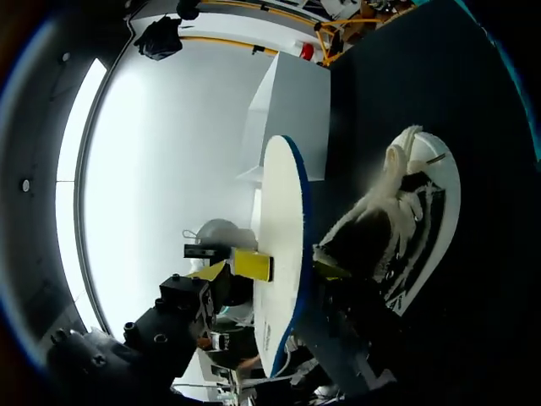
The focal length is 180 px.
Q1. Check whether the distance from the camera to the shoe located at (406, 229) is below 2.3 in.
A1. Nope.

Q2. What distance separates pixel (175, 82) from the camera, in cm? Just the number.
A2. 125.7

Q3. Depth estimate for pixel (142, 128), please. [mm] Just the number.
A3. 1228

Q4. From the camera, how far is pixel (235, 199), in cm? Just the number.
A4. 158.1

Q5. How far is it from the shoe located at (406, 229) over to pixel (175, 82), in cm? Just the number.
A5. 193.9

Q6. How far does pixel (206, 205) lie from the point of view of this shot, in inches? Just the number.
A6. 59.2

